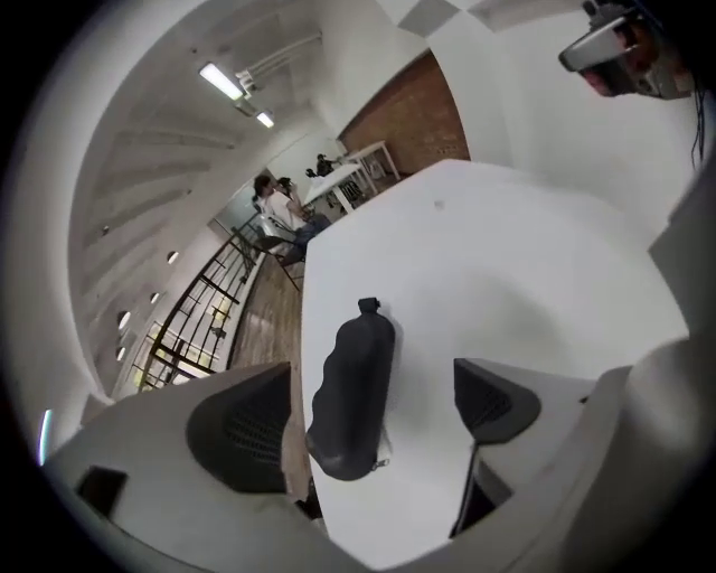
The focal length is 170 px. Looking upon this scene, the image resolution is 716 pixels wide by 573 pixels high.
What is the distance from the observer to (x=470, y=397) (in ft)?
0.18

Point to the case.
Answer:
(354, 379)

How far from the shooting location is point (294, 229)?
1.62 m

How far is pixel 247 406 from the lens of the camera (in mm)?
43
